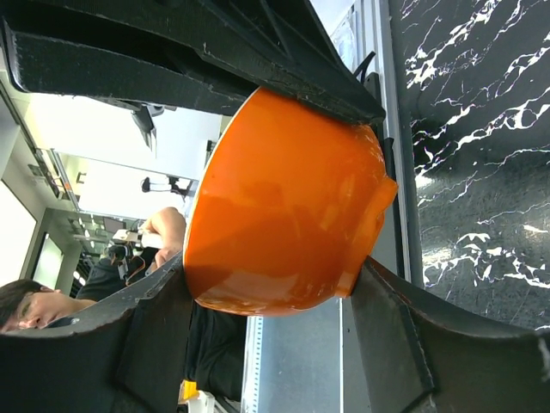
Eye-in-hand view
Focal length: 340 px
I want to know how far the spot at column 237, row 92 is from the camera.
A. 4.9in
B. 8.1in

A

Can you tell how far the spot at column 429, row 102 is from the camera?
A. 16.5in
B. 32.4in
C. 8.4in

A

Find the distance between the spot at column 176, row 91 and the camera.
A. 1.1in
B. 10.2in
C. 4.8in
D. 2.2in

C

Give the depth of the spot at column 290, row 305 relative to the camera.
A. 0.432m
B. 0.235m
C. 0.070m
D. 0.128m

D

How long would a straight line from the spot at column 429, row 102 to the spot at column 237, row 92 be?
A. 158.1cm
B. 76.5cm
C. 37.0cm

C

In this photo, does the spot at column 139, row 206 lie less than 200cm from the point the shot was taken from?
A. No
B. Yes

A

